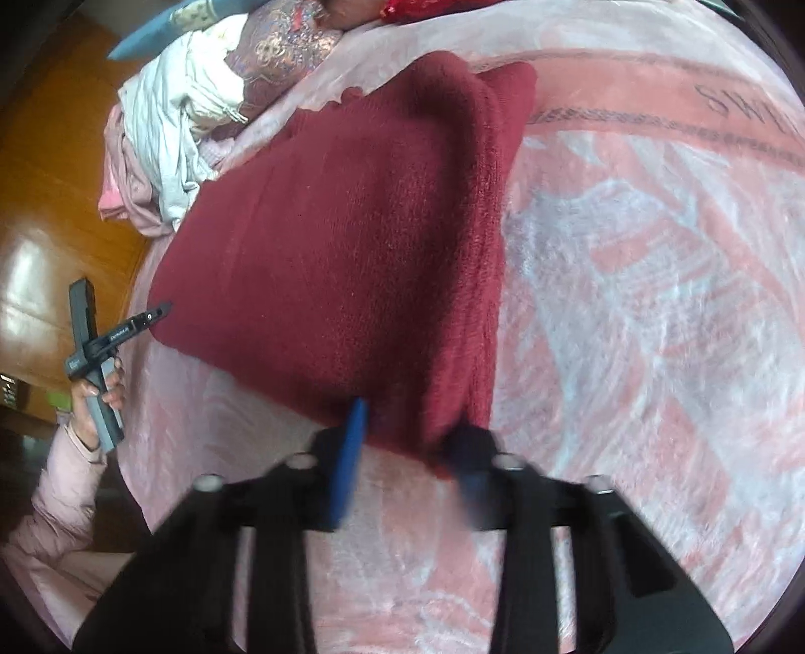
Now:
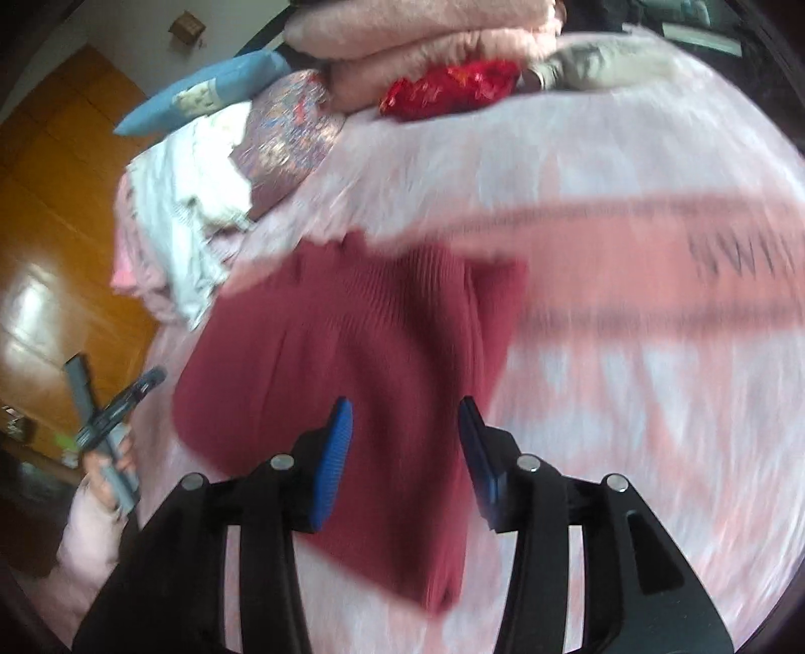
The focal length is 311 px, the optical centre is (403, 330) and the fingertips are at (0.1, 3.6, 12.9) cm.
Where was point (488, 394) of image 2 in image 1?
[509, 161]
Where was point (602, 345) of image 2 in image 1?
[628, 134]
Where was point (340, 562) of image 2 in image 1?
[326, 414]
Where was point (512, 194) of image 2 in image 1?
[515, 46]
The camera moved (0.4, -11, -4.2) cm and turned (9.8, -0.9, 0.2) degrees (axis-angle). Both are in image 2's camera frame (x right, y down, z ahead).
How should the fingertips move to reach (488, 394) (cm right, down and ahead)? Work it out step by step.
In image 1: (509, 161)
Lens distortion: too large to triangulate
Depth by eye ≈ 20.3 cm
Right of the camera ≈ 5.8 cm
Down from the camera ≈ 4.3 cm
From the fingertips = (right, down, depth) - fingertips = (5.8, 4.3, 20.3) - (0.1, 3.6, 12.9) = (5.7, 0.7, 7.4) cm
Would closing now pinch that exact spot? no
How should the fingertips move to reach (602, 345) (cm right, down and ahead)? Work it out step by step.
In image 1: (628, 134)
Lens distortion: too large to triangulate
Depth by eye ≈ 18.2 cm
Right of the camera ≈ 13.7 cm
Down from the camera ≈ 1.0 cm
From the fingertips = (right, down, depth) - fingertips = (13.7, 1.0, 18.2) - (0.1, 3.6, 12.9) = (13.6, -2.6, 5.3) cm
Would closing now pinch that exact spot? no
